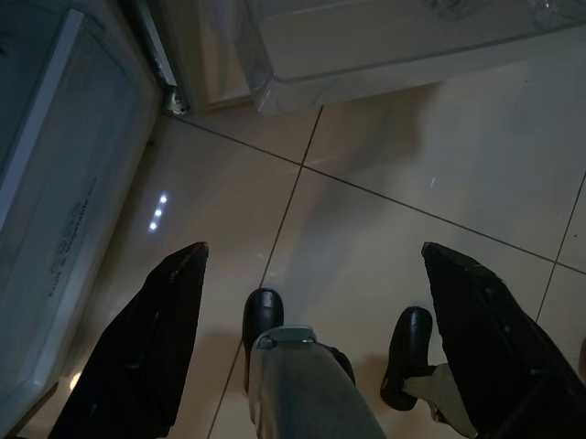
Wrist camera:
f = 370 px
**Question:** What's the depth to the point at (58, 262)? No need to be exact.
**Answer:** Approximately 463mm

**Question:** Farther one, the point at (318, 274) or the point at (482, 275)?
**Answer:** The point at (318, 274)

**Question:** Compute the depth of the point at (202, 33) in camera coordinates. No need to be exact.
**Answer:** Approximately 337mm

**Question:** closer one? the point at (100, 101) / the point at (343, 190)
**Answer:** The point at (100, 101)

